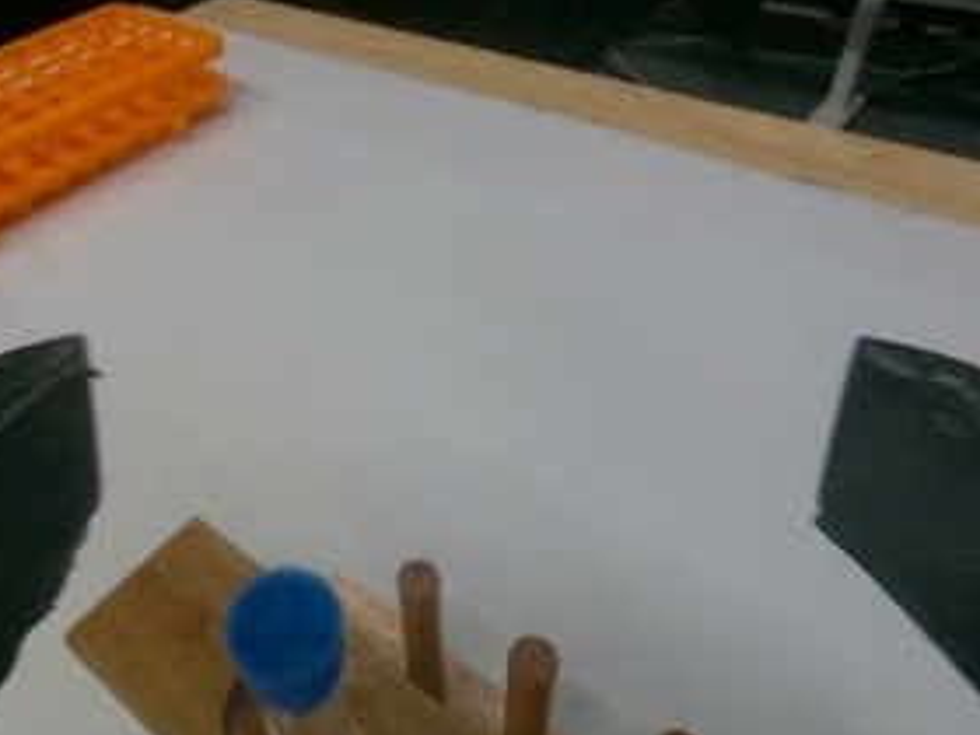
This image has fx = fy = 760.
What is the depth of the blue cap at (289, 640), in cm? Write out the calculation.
Physical span ~ 1.5 cm
Endpoints: (229, 640), (341, 640)
Span in the image = 341 - 229 = 112 px
Depth = focal length * physical span / span in the image = 760 * 1.5 / 112 = 10.2 cm
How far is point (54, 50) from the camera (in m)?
0.48
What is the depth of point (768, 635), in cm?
21.9
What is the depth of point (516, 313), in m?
0.33
